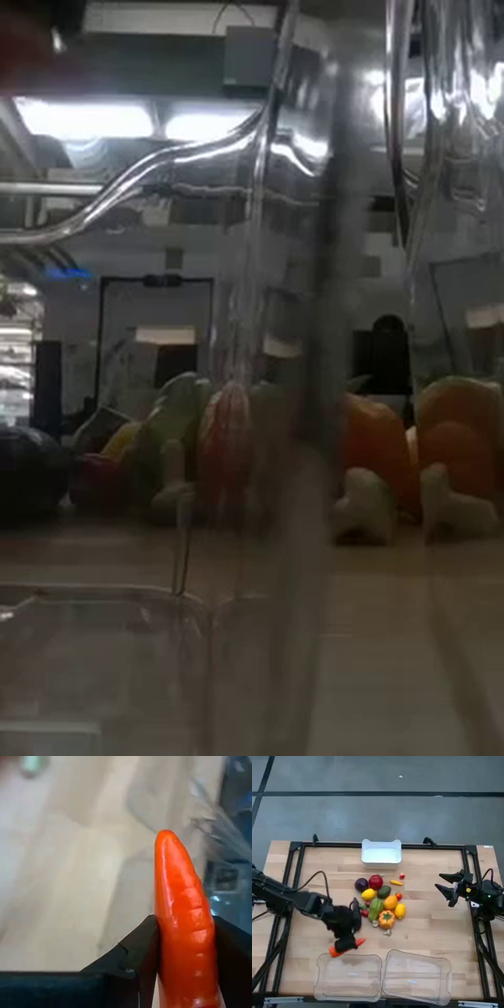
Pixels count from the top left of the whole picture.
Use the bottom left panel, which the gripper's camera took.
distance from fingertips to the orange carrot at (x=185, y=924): 25 mm
